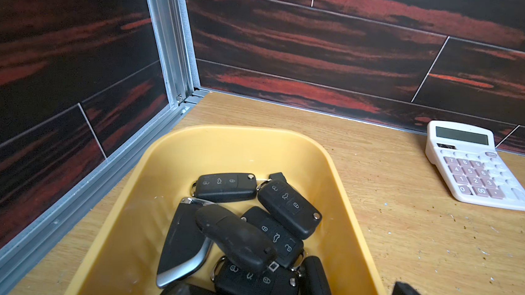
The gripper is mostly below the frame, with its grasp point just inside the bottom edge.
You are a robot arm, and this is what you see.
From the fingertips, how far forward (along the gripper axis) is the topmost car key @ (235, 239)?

The topmost car key @ (235, 239) is 61 millimetres ahead.

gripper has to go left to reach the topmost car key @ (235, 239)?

Yes

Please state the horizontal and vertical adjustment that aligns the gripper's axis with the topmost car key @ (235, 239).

The in-plane displacement from the gripper axis to the topmost car key @ (235, 239) amounts to 41 millimetres left and 26 millimetres down.

